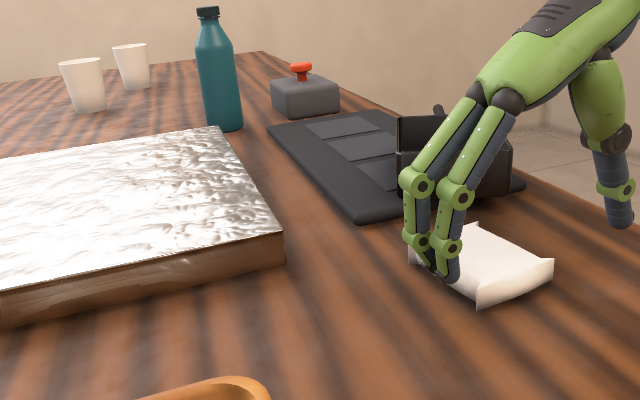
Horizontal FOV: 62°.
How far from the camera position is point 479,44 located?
2920 millimetres

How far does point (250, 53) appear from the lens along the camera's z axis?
1.675 m

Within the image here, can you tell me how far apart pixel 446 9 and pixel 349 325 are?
2.754 metres

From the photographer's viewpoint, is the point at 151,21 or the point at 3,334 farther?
the point at 151,21

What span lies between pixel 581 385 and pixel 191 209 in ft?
1.029

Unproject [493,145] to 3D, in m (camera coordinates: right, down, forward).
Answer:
(0.095, -0.030, 0.290)

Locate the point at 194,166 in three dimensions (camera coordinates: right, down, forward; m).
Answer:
(-0.132, -0.035, 0.558)

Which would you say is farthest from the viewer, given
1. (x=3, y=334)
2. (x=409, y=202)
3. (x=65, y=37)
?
(x=65, y=37)

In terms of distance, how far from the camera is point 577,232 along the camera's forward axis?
0.428 metres

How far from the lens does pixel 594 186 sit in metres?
2.351

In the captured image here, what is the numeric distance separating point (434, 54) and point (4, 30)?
2039 millimetres

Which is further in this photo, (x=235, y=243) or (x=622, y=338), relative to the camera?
(x=235, y=243)

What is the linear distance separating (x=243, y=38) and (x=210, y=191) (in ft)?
7.185

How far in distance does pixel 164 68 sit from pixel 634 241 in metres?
1.369

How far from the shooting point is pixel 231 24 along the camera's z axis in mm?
2484

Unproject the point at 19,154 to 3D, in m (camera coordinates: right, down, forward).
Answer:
(-0.447, -0.068, 0.789)

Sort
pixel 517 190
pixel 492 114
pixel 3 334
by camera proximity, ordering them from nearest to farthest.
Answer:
pixel 492 114
pixel 3 334
pixel 517 190

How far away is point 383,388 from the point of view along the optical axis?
28.6 centimetres

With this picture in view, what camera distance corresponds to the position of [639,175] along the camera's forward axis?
7.950ft

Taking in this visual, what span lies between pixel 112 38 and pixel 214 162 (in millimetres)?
2073

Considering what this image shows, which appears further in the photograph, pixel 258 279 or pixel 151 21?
pixel 151 21

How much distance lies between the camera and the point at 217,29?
2.480 ft

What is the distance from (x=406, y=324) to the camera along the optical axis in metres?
0.336
